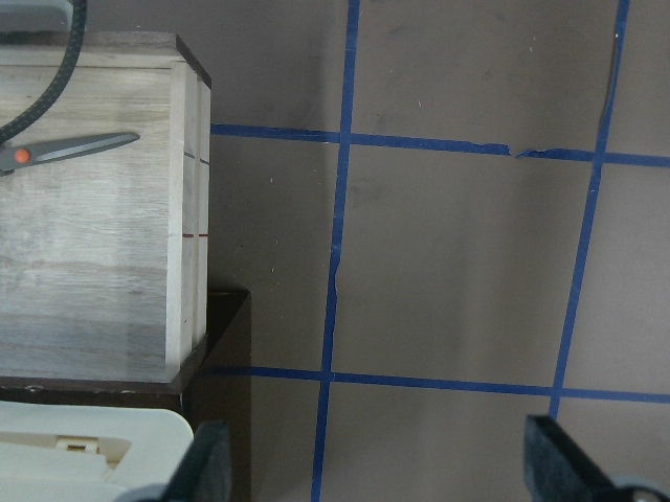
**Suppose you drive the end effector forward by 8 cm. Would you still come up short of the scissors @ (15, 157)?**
Yes.

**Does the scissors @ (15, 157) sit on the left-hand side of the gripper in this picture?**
Yes.

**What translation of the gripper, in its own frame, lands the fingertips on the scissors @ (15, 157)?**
24.4 cm left, 10.6 cm up and 19.5 cm forward.

